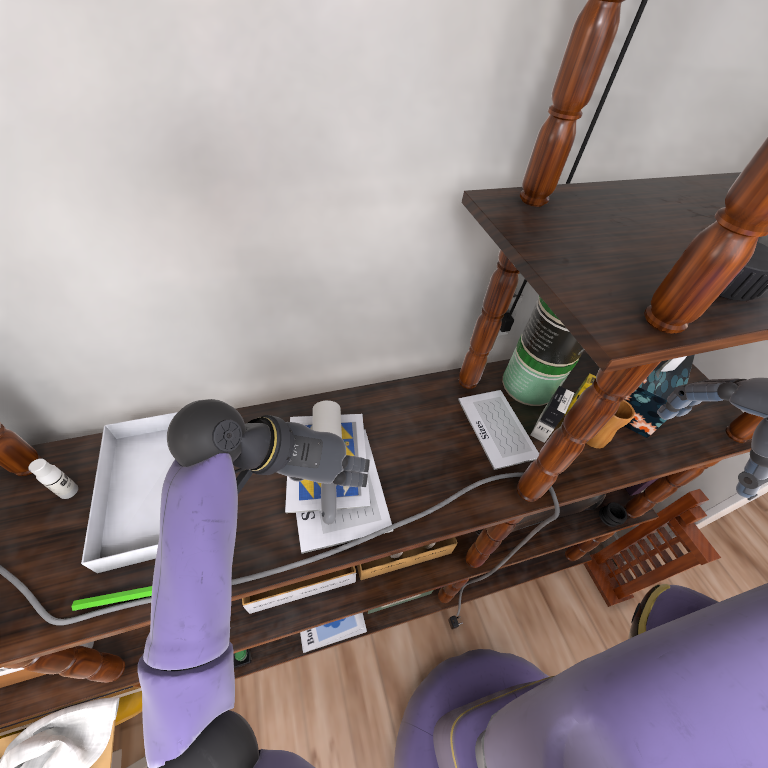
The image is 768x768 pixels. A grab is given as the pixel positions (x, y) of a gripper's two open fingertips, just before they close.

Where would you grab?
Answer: [[33, 487], [65, 463]]

